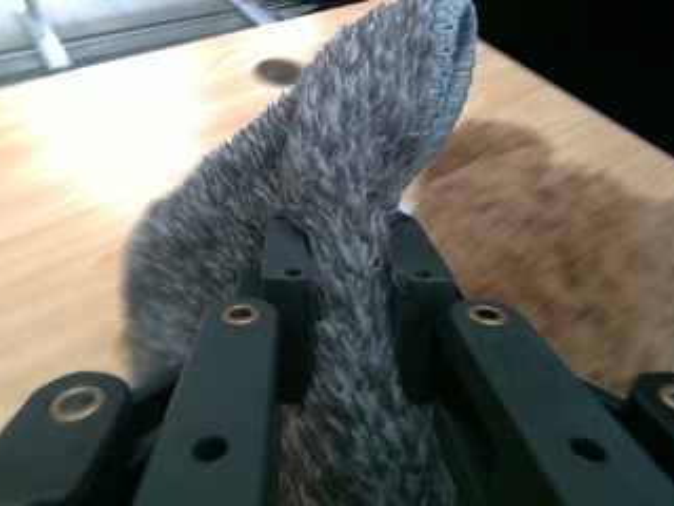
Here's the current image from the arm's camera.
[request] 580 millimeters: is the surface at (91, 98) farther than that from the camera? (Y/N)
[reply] N
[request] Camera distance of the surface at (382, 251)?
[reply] 96 millimeters
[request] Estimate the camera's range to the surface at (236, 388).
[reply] 60 millimeters
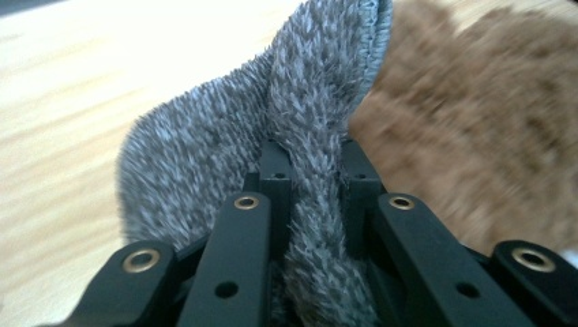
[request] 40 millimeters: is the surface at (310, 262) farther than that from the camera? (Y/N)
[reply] Y
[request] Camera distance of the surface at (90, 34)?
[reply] 296 millimeters
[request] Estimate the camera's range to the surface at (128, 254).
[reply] 63 millimeters
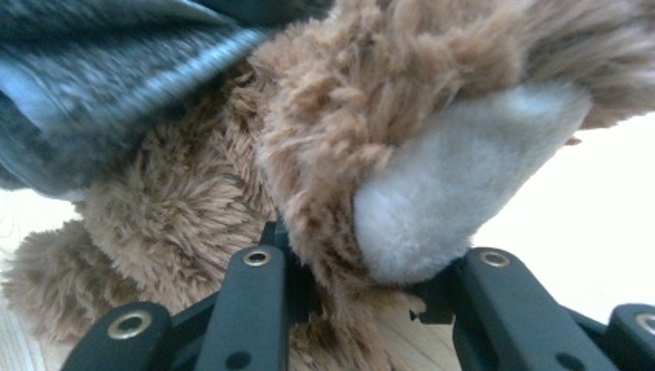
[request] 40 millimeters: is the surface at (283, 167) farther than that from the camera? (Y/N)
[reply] Y
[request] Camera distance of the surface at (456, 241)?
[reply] 69 millimeters
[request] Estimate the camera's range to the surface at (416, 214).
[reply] 66 millimeters
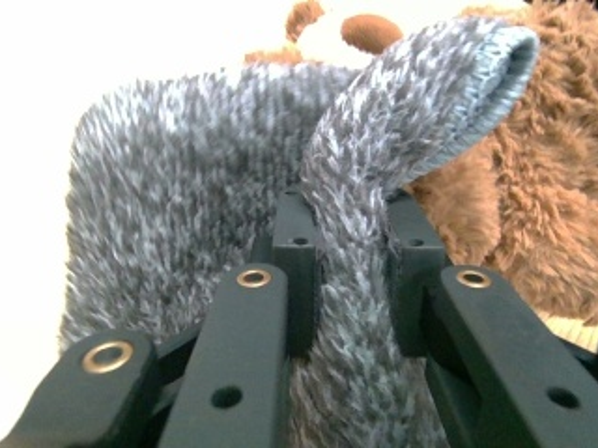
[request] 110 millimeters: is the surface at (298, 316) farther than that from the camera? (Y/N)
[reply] N
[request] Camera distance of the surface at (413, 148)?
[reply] 96 millimeters
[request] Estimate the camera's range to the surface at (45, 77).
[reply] 272 millimeters
